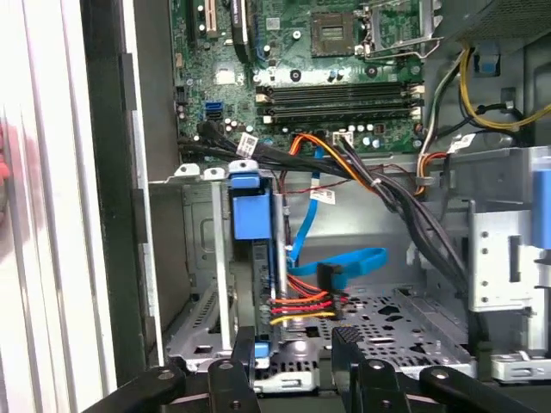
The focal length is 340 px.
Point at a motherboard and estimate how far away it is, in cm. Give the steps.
Position in the image: (270, 69)
Opposite edges: (174, 77), (422, 77)
Apparent span = 422 - 174 = 248 px
True span: about 24.5 cm
Depth = focal length * true span / apparent span = 340 * 24.5 / 248 = 33.6 cm
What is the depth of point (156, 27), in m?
0.289
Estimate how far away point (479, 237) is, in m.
0.202
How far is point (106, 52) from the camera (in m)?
0.185
